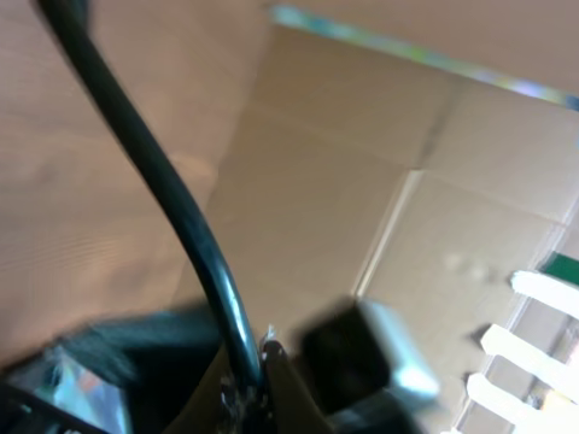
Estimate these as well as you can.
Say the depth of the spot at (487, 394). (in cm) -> 86.3 centimeters
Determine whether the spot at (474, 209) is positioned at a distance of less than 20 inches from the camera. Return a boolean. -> False
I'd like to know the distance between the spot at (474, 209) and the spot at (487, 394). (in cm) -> 39.7 centimeters
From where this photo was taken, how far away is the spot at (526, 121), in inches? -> 32.4 inches
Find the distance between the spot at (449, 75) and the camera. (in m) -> 0.859 meters
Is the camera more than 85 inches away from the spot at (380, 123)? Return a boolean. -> False
